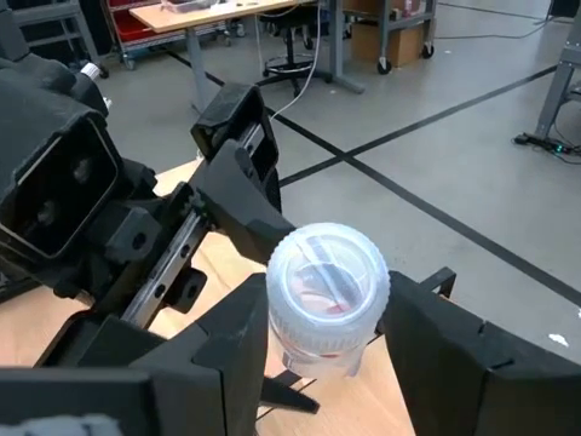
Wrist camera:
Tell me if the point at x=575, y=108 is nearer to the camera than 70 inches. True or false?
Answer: false
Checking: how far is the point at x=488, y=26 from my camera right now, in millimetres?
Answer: 4132 millimetres
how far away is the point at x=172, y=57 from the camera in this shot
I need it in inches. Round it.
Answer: 167 inches
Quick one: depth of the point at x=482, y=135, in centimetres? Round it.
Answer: 249 centimetres
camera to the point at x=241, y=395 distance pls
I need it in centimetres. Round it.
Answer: 7 centimetres
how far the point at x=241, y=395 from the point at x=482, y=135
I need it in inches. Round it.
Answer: 109 inches
